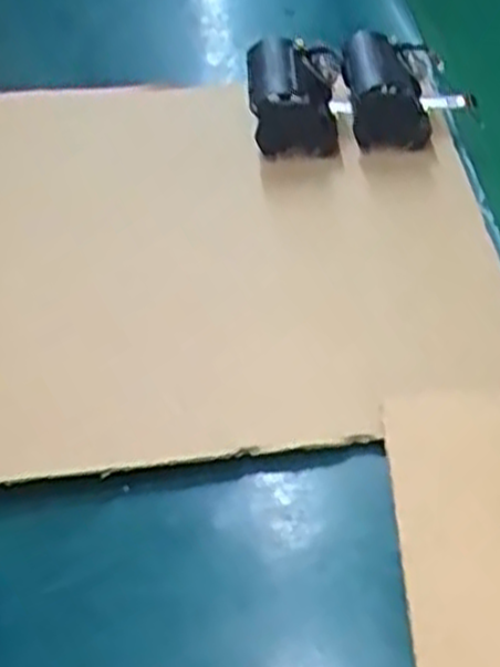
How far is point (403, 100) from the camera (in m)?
0.494
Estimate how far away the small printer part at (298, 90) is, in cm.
49.1
